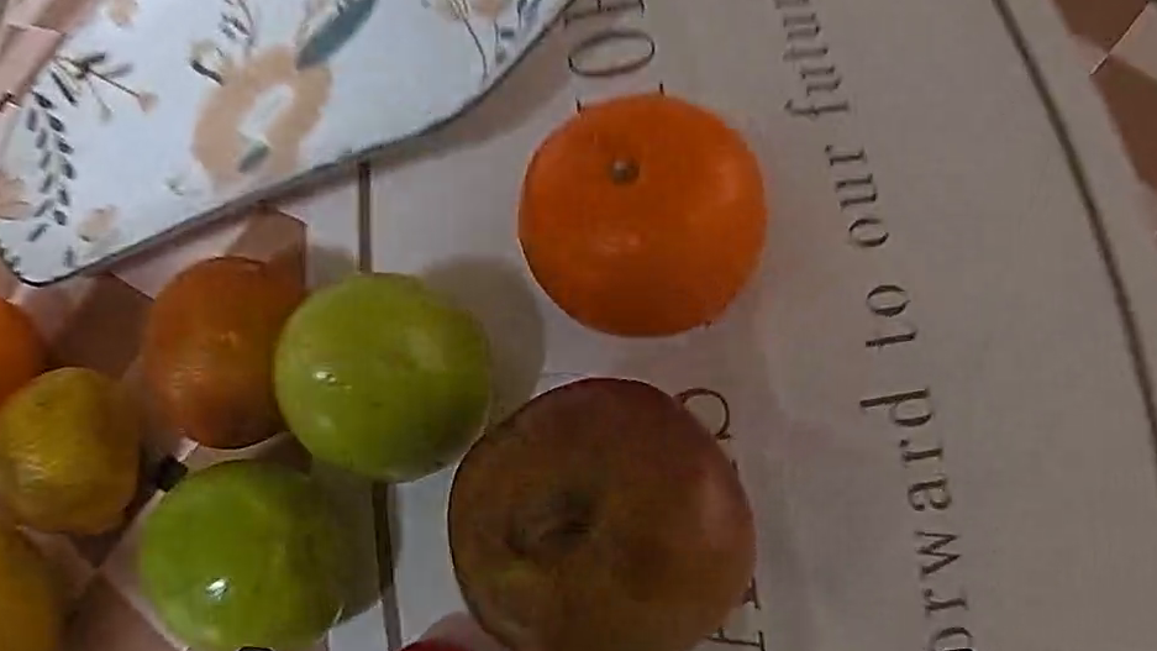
With image x growing to the right, if the target is the brown pear and the gripper is at the green fruit at (378,372), is the error (target x minus gripper x) positive or negative?

positive

If a laser dot intended for the yellow fruit at (63,455) fell on the green fruit at (378,372), would the dot be off to the left or right of where it should be?

right

To stop the brown pear from being pushed sideways into the yellow fruit at (63,455), which side of the brown pear should a stopper go on, left or right, as the camera sees it?

left

With y growing downward, would a filter keeping objects whose y is smaller than the y of the brown pear keep the green fruit at (378,372)?

yes

